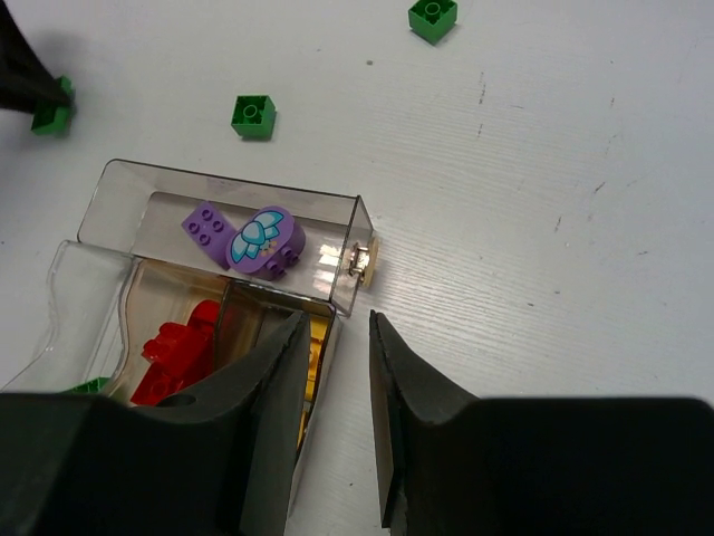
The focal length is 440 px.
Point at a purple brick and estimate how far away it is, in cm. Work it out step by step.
Position in the image: (212, 231)
Edge pixels: (201, 248), (228, 221)
Size in the image = sqrt((228 - 201)^2 + (248 - 221)^2) = 38 px
Real size ≈ 3.2 cm
Depth = focal length * real size / size in the image = 440 * 3.2 / 38 = 37.1 cm
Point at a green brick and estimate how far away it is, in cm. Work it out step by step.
Position in the image: (253, 114)
Edge pixels: (250, 137), (257, 96)
Size in the image = sqrt((257 - 250)^2 + (137 - 96)^2) = 42 px
Real size ≈ 3.8 cm
Depth = focal length * real size / size in the image = 440 * 3.8 / 42 = 39.8 cm
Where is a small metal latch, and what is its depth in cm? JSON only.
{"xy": [363, 261], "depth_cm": 32.5}
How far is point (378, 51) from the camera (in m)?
0.416
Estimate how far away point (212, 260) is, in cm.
39.2
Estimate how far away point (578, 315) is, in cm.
32.3
